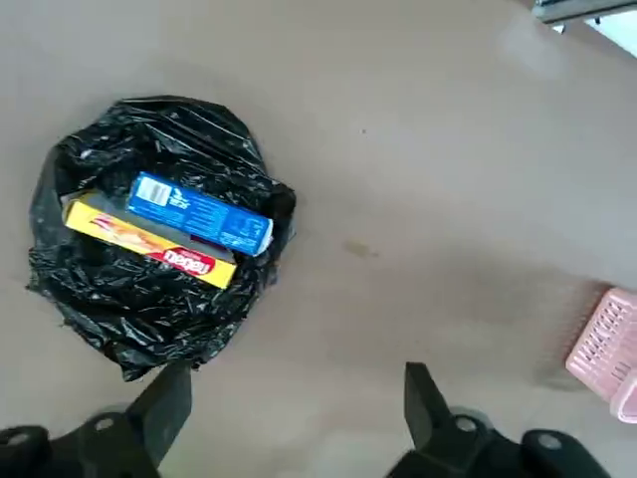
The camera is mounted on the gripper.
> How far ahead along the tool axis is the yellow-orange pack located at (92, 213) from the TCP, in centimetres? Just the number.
28.2
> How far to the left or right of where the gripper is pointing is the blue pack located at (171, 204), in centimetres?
18.4 left
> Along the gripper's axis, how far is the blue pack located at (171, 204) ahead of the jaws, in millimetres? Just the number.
335
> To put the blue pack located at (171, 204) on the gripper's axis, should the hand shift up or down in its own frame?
up
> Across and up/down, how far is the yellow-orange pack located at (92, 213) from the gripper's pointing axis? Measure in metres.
0.254 left; 0.050 up
